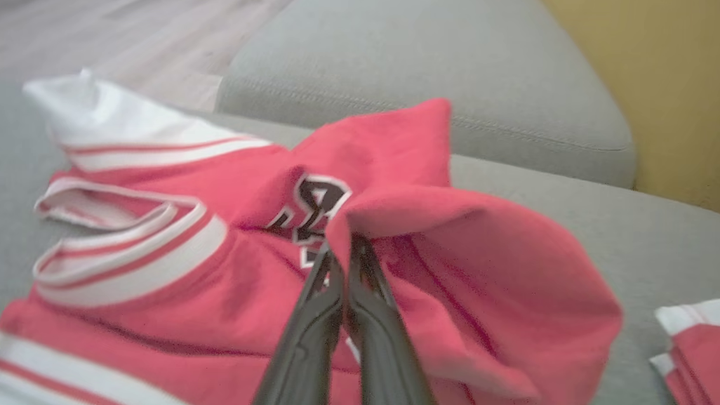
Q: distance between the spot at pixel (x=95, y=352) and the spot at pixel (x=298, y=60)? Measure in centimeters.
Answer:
41.1 centimeters.
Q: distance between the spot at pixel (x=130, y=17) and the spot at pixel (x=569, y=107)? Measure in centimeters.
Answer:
172.8 centimeters.
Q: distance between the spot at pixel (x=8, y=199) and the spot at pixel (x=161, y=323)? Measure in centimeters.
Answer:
15.5 centimeters.
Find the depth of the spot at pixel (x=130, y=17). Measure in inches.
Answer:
56.7 inches.
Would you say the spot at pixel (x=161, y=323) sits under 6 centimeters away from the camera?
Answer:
No.
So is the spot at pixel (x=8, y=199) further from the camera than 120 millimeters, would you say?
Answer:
Yes.
